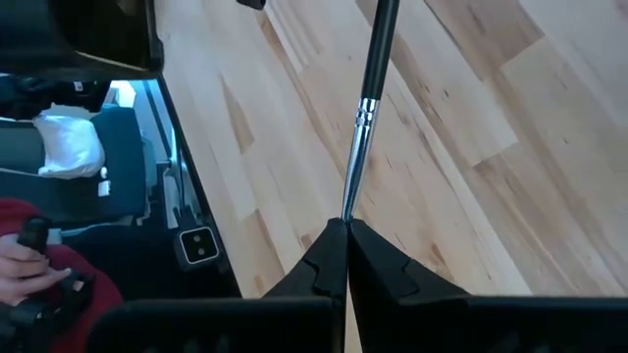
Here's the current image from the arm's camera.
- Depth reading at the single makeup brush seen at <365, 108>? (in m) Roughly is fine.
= 0.10
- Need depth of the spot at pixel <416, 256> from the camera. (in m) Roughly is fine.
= 0.26
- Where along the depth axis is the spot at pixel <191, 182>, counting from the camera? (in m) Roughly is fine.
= 0.46
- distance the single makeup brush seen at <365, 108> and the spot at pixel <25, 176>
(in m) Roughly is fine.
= 1.93
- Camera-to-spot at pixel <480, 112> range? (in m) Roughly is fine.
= 0.22
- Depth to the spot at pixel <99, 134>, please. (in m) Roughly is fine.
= 1.55
